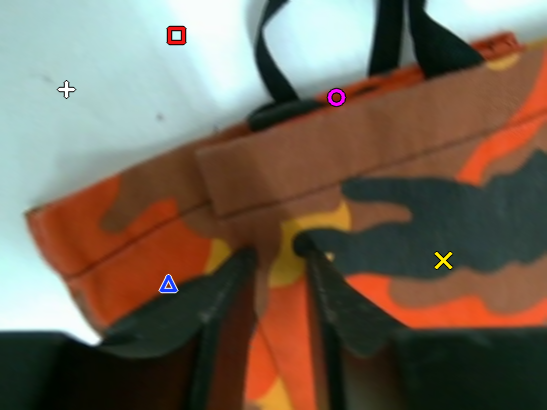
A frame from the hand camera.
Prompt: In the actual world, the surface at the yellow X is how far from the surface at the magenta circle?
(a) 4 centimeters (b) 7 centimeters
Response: (b)

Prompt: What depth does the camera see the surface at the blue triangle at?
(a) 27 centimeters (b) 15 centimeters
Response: (b)

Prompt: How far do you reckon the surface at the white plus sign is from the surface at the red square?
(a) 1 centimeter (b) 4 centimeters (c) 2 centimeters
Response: (b)

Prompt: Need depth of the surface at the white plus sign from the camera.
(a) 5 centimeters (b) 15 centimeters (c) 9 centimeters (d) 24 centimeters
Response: (b)

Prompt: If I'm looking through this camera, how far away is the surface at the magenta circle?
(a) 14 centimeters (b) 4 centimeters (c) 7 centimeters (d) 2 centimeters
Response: (a)

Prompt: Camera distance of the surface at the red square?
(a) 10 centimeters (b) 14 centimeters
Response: (b)

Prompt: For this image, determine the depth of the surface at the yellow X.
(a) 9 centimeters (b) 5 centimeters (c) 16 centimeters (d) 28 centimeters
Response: (c)

